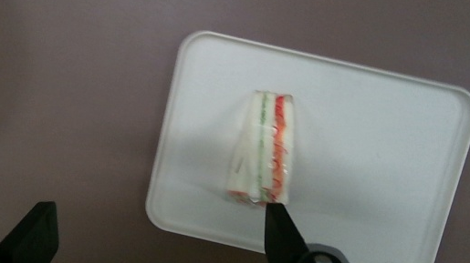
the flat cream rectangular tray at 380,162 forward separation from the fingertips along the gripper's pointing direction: 27 cm
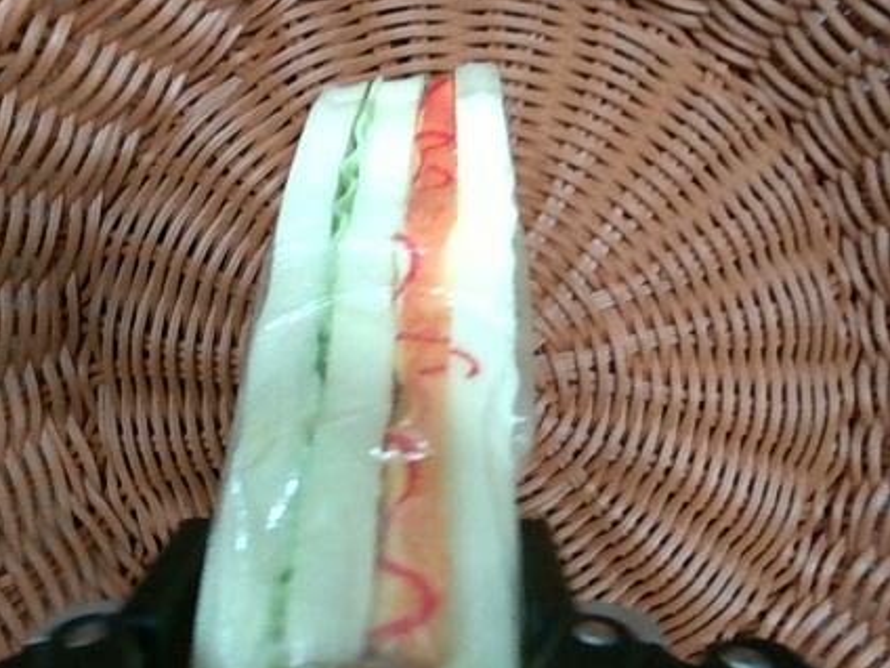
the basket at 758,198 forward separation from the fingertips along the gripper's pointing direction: 7 cm
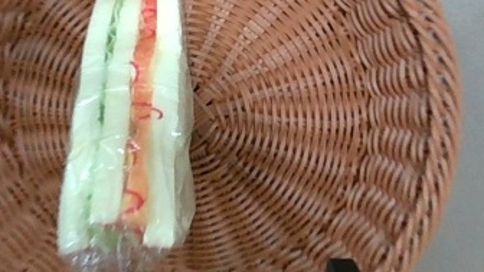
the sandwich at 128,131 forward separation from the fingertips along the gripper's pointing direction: 9 cm
